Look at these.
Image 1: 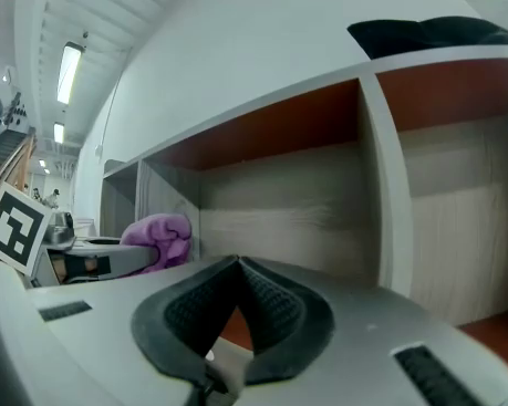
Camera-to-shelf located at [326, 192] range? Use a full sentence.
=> The depth of the shelf located at [326, 192] is 22 cm.
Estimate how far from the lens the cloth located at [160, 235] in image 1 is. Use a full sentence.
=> The cloth located at [160, 235] in image 1 sits 19 cm from the camera.
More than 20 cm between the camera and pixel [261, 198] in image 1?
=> yes
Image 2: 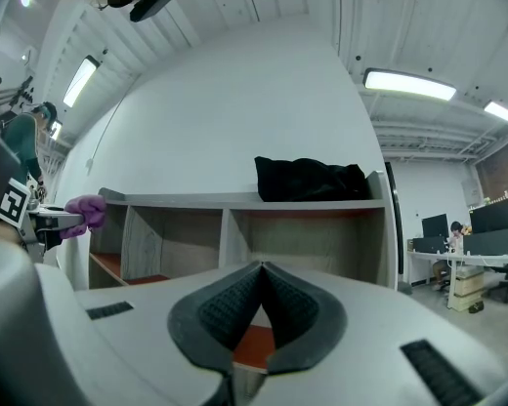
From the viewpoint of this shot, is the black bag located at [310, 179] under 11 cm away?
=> no
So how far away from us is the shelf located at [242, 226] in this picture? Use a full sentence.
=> From the viewpoint of this photo, the shelf located at [242, 226] is 30 cm away.
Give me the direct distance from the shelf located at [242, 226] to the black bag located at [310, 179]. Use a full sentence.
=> The distance separating the shelf located at [242, 226] and the black bag located at [310, 179] is roughly 16 cm.
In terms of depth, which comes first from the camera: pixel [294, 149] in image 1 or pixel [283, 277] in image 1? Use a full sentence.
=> Weighing pixel [294, 149] in image 1 against pixel [283, 277] in image 1 for camera distance, the nearer is pixel [283, 277] in image 1.
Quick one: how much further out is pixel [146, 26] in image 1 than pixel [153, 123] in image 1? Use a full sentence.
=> The front-to-back separation from pixel [153, 123] in image 1 back to pixel [146, 26] in image 1 is 42 cm.
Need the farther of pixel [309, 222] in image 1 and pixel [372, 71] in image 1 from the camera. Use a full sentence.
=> Out of pixel [309, 222] in image 1 and pixel [372, 71] in image 1, the one further from the camera is pixel [309, 222] in image 1.
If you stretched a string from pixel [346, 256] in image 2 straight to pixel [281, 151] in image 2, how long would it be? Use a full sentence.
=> Pixel [346, 256] in image 2 and pixel [281, 151] in image 2 are 31 cm apart.
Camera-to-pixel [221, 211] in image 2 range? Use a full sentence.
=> The camera depth at pixel [221, 211] in image 2 is 28 cm.
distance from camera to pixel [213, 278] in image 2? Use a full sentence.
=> The camera depth at pixel [213, 278] in image 2 is 8 cm.
